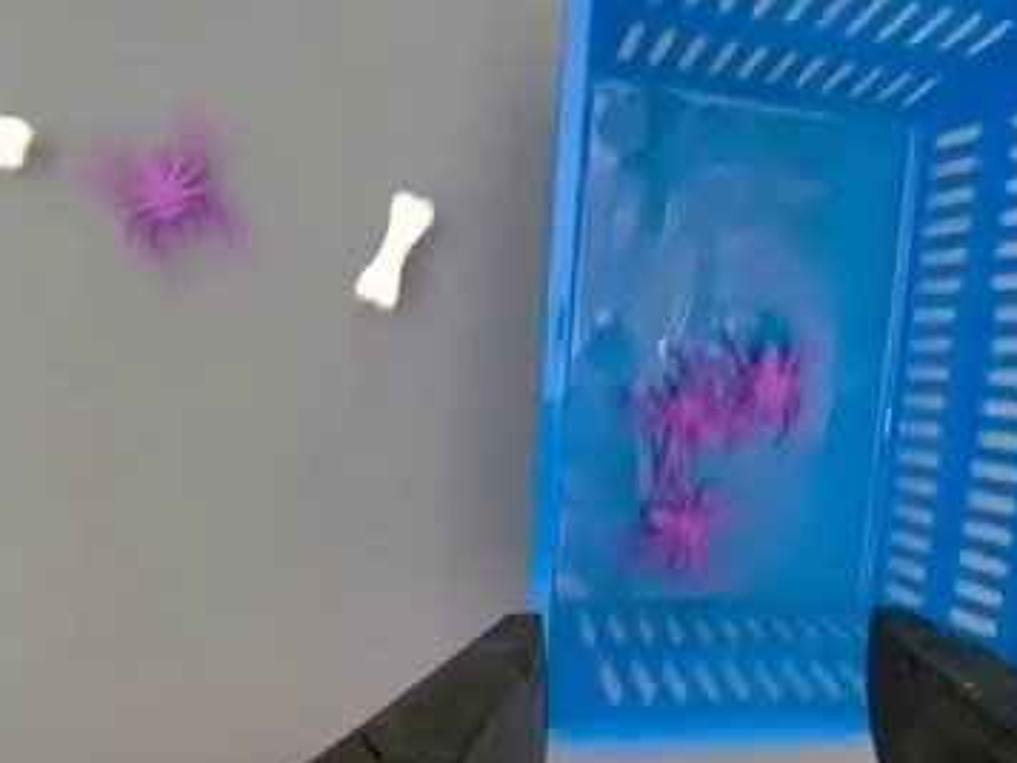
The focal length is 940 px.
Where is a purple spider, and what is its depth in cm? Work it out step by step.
Position in the image: (164, 192)
Endpoints: (114, 204), (216, 176)
Size in pixels = sqrt((216 - 114)**2 + (204 - 176)**2) = 106 px
Physical size ~ 2.1 cm
Depth = focal length * physical size / size in pixels = 940 * 2.1 / 106 = 18.6 cm
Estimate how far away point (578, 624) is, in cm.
22.0
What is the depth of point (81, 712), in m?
0.21
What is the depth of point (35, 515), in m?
0.20
